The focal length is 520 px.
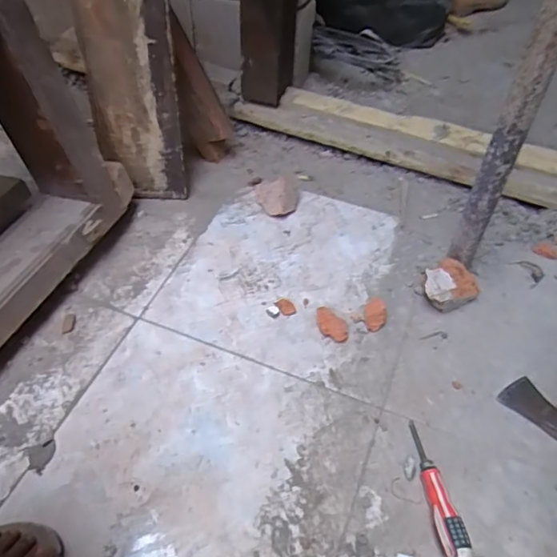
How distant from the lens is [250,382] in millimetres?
759

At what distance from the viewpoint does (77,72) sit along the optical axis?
1.268 m

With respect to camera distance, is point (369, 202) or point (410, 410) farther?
point (369, 202)

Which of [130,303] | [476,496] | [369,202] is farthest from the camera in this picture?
[369,202]

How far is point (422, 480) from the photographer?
65.1 cm

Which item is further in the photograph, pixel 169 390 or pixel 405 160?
pixel 405 160

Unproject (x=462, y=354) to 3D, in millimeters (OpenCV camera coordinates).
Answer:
(282, 117, 798)

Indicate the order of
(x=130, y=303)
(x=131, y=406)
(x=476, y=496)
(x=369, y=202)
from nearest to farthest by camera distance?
1. (x=476, y=496)
2. (x=131, y=406)
3. (x=130, y=303)
4. (x=369, y=202)

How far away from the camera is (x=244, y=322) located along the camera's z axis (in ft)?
2.717

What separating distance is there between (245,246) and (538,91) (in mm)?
507

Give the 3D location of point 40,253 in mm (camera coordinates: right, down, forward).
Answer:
(-359, -38, 789)

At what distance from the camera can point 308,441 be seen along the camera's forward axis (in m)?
0.703

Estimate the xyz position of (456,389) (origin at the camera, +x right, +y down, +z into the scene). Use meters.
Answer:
(0.259, 0.161, 0.759)

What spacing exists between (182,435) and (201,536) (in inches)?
5.16

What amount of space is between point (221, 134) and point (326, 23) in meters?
0.574

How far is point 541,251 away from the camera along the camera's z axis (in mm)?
943

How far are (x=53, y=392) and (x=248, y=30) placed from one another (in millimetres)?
714

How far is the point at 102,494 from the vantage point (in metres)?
0.653

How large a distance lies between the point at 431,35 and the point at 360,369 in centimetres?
106.3

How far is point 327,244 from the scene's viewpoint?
0.944 m

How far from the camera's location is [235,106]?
1123mm

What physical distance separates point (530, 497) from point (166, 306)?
583 millimetres
